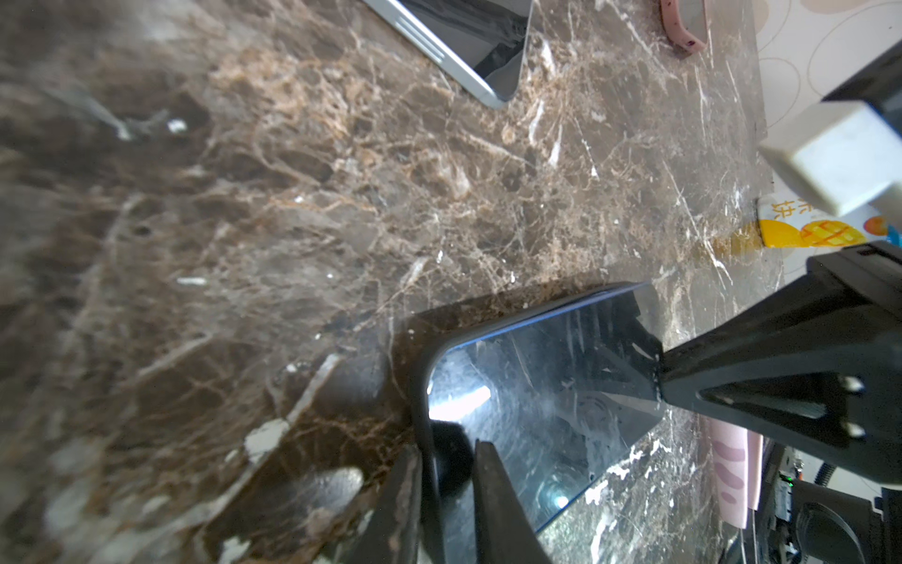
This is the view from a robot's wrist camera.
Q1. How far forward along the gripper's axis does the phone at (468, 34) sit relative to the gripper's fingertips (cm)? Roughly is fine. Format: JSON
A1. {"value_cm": 8}

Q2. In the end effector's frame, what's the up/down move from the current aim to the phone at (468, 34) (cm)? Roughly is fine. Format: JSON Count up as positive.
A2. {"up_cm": 11}

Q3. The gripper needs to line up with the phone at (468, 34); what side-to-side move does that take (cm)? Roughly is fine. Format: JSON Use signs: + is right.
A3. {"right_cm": 1}

